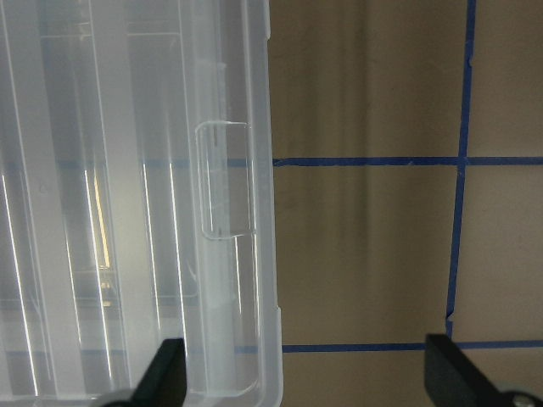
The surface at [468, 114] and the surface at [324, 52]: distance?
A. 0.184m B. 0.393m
A. 0.184m

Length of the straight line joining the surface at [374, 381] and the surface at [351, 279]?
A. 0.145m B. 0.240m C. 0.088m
A. 0.145m

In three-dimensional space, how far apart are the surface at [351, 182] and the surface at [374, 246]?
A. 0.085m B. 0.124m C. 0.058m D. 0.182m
A. 0.085m

